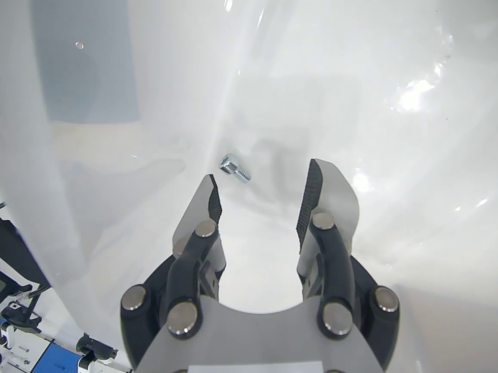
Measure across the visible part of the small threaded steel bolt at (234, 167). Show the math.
True size ≈ 2.3 cm
Edges: (222, 159), (250, 178)
Size in pixels = √((250 − 222)² + (178 − 159)²) = 34 px
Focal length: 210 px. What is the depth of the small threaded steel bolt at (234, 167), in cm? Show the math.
Depth = focal length × true size ÷ size in pixels = 210 × 2.3 ÷ 34 = 14.2 cm
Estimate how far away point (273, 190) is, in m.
0.151
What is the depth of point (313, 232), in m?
0.081
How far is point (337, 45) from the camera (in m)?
0.096
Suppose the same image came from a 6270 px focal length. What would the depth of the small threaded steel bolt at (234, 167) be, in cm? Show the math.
Depth = focal length × true size ÷ size in pixels = 6270 × 2.3 ÷ 34 = 424.1 cm
